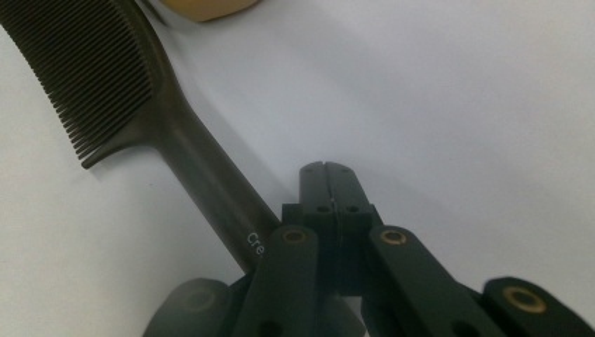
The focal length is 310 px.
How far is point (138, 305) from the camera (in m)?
0.104
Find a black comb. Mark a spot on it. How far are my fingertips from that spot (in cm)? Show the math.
Where the fingertips would meet: at (321, 185), depth ≈ 11.2 cm
Black comb: at (86, 40), depth ≈ 12.3 cm
Ahead = object depth - fingertip depth = 12.3 - 11.2 = 1.1 cm
Right of the fingertips ≈ -9.5 cm
Down from the fingertips ≈ -5.9 cm
Total distance = sqrt(ahead^2 + right^2 + down^2) = sqrt(1.1^2 + (-9.5)^2 + (-5.9)^2) = 11.2 cm
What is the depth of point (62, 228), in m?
0.112
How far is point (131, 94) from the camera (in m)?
0.114
